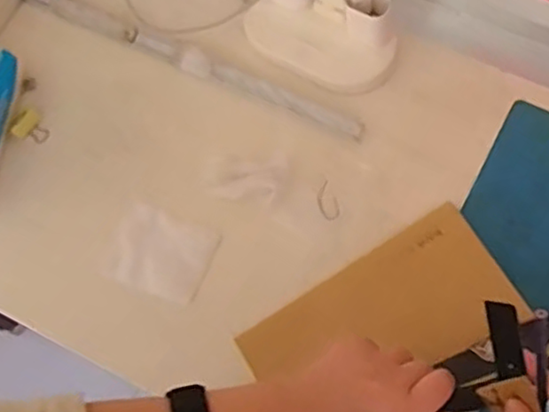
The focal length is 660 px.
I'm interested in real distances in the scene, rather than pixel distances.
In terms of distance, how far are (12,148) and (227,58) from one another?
9.33 inches

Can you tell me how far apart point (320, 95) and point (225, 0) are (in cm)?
16.0

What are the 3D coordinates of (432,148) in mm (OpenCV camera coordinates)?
(162, -59, 653)

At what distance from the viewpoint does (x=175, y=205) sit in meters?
0.697

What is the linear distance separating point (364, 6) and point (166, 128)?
0.242 meters

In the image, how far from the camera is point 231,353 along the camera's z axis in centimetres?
63.4

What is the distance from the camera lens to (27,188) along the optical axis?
0.733 m

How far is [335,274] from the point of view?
2.088 ft

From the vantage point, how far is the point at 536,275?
597mm

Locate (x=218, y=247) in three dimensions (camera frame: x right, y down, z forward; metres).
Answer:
(-0.051, 0.039, 0.661)

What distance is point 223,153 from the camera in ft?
2.256

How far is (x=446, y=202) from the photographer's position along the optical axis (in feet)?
2.083

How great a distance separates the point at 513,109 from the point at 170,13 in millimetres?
379

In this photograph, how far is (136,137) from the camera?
728mm

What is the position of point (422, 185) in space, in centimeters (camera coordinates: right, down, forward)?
(14.9, -2.1, 64.5)

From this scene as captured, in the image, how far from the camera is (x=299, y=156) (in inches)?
26.17
